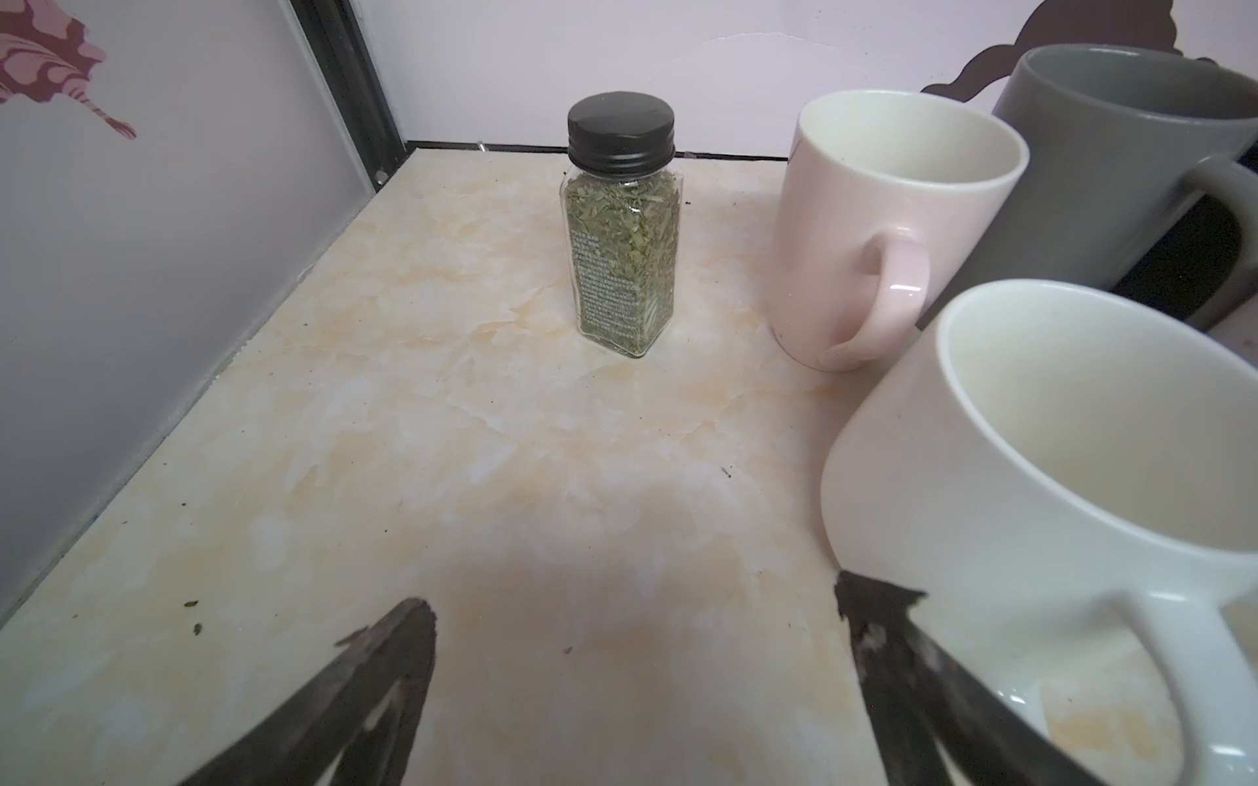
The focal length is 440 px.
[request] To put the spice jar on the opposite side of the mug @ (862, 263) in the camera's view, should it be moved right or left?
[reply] right
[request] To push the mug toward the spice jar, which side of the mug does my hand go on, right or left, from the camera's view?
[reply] right
